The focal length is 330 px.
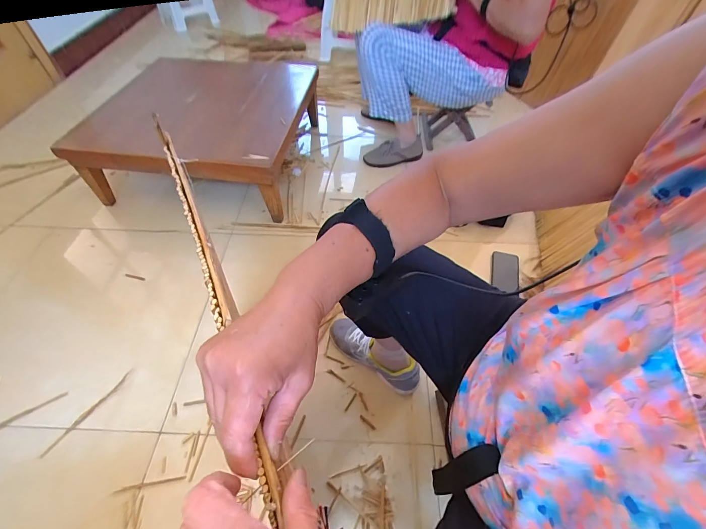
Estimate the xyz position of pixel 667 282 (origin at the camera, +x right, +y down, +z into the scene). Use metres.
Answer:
(0.179, 0.010, 0.188)

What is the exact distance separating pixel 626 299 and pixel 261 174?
0.88 meters

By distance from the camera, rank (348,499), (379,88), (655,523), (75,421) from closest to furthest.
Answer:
(655,523) → (348,499) → (75,421) → (379,88)

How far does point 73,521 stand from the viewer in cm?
61.9

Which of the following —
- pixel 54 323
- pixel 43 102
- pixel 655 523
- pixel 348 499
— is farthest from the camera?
pixel 43 102

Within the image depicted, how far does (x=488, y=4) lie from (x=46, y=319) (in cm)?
154.9

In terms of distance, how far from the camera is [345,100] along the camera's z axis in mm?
1795

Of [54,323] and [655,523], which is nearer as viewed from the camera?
[655,523]

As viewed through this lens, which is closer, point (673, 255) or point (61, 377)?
point (673, 255)

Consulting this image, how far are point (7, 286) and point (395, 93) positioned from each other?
52.19 inches

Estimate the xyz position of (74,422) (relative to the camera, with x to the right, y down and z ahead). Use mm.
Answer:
(-611, 345, 720)

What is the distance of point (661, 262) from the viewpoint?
7.67 inches

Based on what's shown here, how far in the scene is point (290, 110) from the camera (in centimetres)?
139.5

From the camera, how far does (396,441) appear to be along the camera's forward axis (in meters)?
0.71

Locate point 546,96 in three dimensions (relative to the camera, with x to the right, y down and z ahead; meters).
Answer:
(0.942, -0.820, 1.607)

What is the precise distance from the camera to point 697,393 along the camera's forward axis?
163 millimetres

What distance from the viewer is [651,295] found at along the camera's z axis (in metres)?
0.20

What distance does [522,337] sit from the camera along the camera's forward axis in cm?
29.8

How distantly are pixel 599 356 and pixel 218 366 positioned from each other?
251mm

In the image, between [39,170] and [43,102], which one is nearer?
[39,170]

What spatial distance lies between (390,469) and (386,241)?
0.58 metres

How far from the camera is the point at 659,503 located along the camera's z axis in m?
0.18

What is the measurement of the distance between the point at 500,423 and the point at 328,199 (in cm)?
91.4
